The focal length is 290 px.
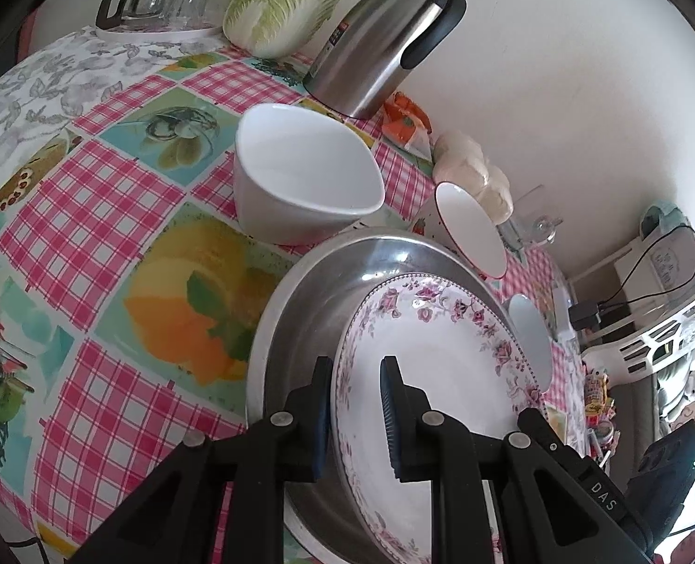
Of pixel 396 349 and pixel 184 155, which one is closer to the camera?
pixel 396 349

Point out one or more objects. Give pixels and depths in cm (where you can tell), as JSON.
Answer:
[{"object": "red-flowered bowl", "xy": [472, 232], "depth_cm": 29.2}, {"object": "white angular bowl", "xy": [304, 175], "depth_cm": 24.0}, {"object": "large steel basin", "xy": [318, 306]}, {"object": "steel thermos jug", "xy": [385, 41]}, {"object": "pale blue bowl", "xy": [530, 334], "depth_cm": 28.9}, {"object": "cabbage", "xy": [286, 7]}]

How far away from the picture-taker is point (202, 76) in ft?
0.796

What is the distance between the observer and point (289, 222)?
0.170 meters

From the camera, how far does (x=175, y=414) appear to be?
123 mm

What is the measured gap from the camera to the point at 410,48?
234 millimetres

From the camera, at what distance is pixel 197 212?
7.16 inches

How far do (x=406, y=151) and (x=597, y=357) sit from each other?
0.659 meters

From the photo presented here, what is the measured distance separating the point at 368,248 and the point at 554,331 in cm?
47.3

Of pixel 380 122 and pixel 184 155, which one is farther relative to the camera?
pixel 380 122

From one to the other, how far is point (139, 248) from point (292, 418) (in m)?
0.151

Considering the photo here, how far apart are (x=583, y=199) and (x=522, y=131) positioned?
0.245 metres

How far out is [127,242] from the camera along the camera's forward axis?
0.144 m

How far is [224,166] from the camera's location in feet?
0.692

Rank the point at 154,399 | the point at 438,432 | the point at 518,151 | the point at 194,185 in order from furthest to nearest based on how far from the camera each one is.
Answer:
the point at 518,151
the point at 194,185
the point at 154,399
the point at 438,432

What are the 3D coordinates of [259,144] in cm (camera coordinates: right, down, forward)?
(-6.9, -10.8, 19.9)

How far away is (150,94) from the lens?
0.195 m

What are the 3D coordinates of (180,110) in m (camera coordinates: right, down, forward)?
(-0.165, -0.170, 0.209)
